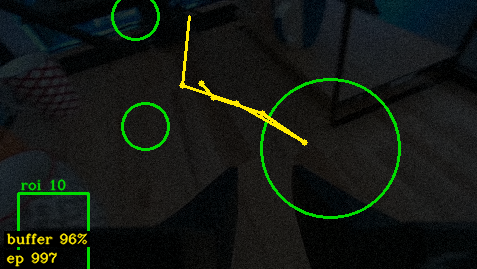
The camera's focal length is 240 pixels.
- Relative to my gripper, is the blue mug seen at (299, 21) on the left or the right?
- right
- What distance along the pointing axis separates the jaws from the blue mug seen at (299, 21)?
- Roughly 29.9 cm.
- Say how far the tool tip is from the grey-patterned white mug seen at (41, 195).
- 21.4 cm away.
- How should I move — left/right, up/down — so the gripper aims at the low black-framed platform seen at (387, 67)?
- About 19.0 cm right and 2.6 cm up.
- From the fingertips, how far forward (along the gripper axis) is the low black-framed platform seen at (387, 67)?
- 24.9 cm.
